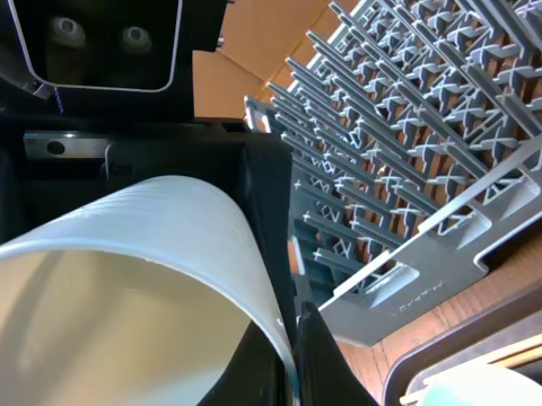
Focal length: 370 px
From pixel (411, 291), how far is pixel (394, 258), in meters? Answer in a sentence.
The distance of pixel (411, 291) from pixel (394, 258) is about 0.057 metres.

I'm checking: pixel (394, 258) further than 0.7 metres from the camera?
no

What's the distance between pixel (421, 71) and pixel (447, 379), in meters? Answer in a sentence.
From pixel (421, 71) to pixel (447, 379) it is 0.340 metres.

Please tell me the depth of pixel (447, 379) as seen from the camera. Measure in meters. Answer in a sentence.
Pixel (447, 379) appears at a camera distance of 0.266 metres.

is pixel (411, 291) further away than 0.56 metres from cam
no

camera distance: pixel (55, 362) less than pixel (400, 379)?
yes

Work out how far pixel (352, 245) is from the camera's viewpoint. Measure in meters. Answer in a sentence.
As far as I can tell, pixel (352, 245) is 0.437 metres from the camera.

